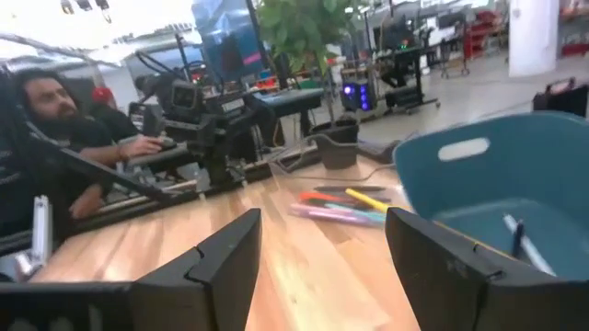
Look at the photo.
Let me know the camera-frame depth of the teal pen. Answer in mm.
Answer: 473 millimetres or so.
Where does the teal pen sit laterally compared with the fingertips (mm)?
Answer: Just about 116 millimetres to the right.
